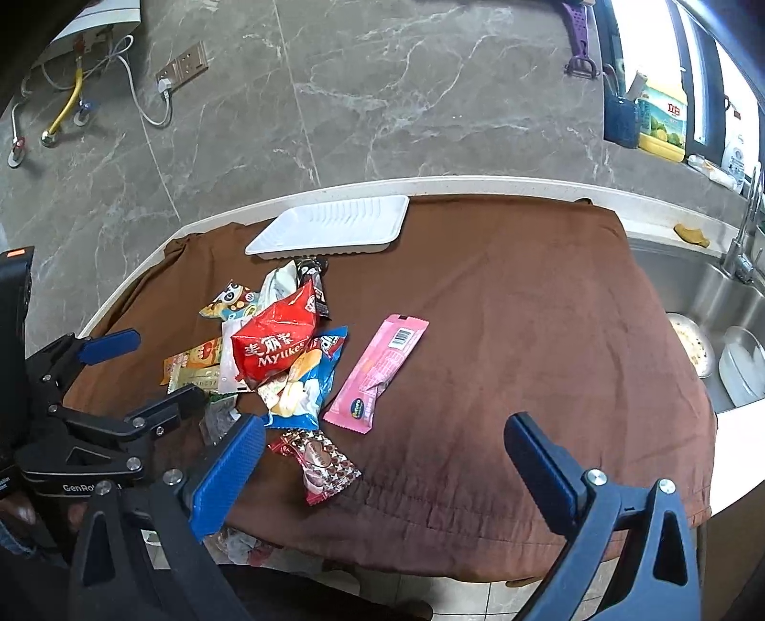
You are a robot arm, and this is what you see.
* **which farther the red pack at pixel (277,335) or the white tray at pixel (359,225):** The white tray.
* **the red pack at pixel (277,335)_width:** 55 millimeters.
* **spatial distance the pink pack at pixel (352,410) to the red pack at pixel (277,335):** 96 millimeters.
